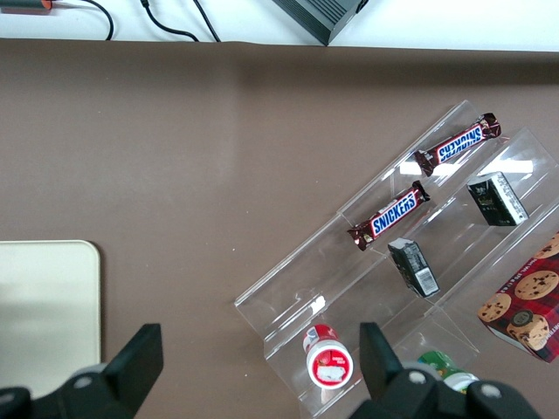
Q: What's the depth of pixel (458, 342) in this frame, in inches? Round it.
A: The camera sees pixel (458, 342) at a depth of 21 inches.
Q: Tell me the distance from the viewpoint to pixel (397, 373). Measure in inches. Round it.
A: From the viewpoint of this photo, pixel (397, 373) is 4 inches away.
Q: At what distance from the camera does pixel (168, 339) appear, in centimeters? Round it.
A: The camera is separated from pixel (168, 339) by 61 centimeters.
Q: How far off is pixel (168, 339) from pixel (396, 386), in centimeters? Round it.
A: The direct distance between pixel (396, 386) and pixel (168, 339) works out to 59 centimeters.
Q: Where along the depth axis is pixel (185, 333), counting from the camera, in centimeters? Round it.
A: Measured from the camera, pixel (185, 333) is 58 centimeters away.
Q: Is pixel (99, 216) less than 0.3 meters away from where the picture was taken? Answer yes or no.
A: No
